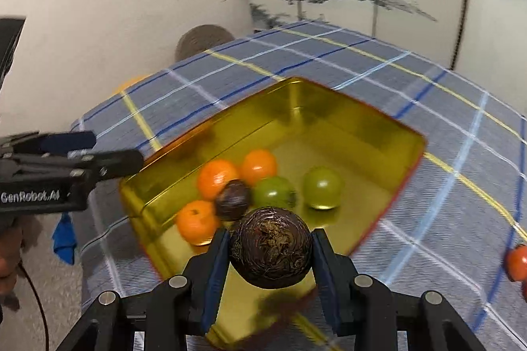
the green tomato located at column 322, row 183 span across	0.033 meters
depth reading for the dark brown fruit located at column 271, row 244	0.101 meters
